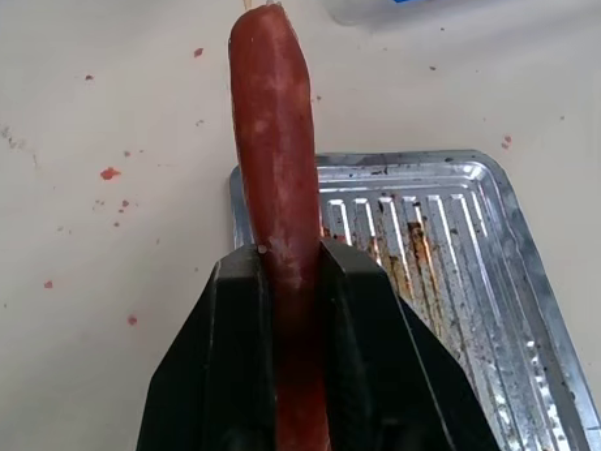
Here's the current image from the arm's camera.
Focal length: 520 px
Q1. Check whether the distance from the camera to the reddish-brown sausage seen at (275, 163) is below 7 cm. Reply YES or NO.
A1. NO

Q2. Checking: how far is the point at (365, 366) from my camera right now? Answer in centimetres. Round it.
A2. 6 cm

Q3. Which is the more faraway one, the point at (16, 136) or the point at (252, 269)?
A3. the point at (16, 136)

